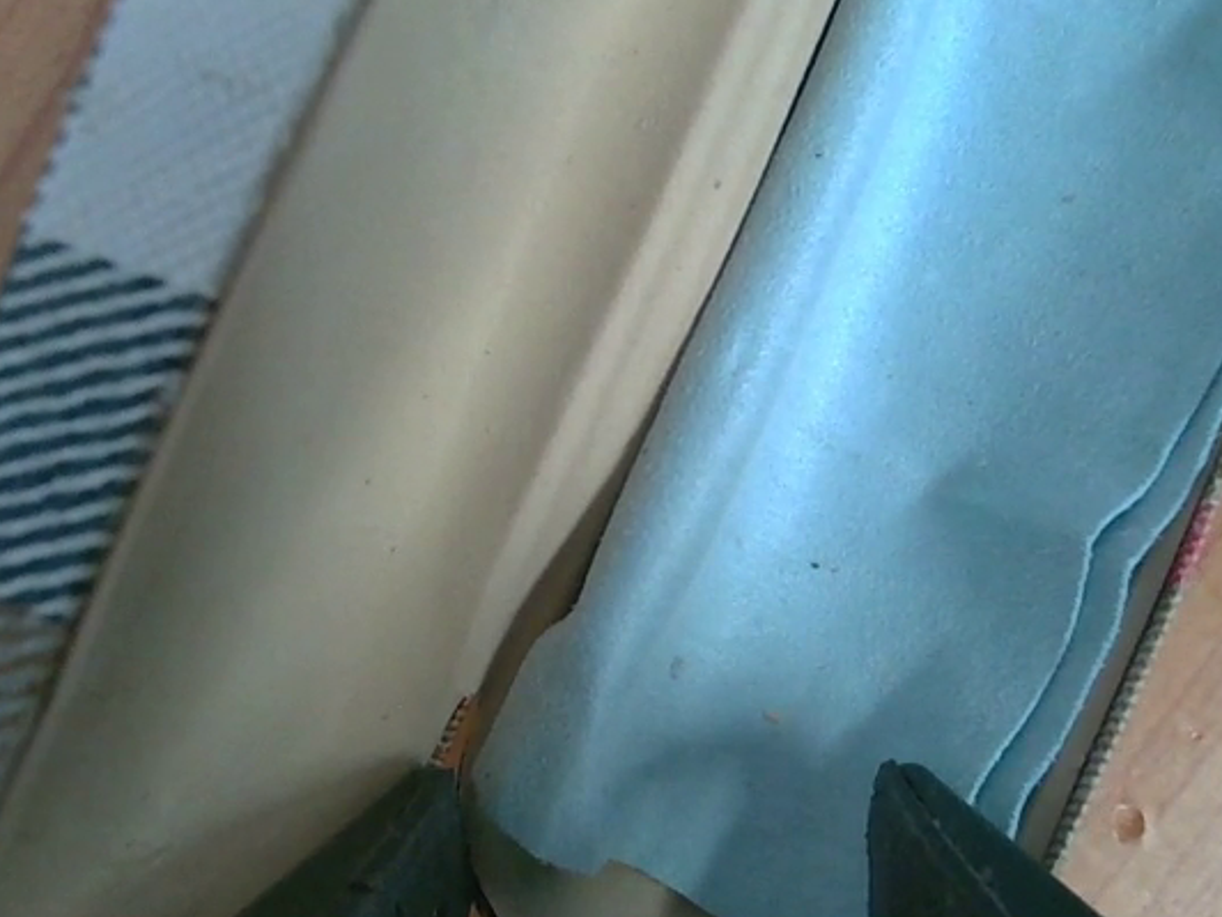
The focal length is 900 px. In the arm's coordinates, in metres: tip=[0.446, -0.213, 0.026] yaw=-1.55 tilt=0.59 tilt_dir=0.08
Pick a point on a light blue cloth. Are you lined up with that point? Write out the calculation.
Light blue cloth: pixel (1060, 171)
Spot straight below the gripper: (665, 818)
Gap right in the image ≈ 0.050 m
Gap up in the image ≈ 0.076 m
Image right, in the arm's axes = (cos(yaw), sin(yaw)) = (cos(-1.55), sin(-1.55)) = (0.021, -1.000)
Image up, in the arm's axes = (-sin(yaw), cos(yaw)) = (1.000, 0.021)
Move = gap right * image right + gap up * image up = 0.050 * (0.021, -1.000) + 0.076 * (1.000, 0.021) = (0.077, -0.048) m
Target = tip + move = (0.446, -0.213) + (0.077, -0.048) = (0.523, -0.261) m
Distance to move = sqrt(0.077^2 + (-0.048)^2) = 0.091 m
Lined up (within 0.02 m)? 0.091 >= 0.02, so no
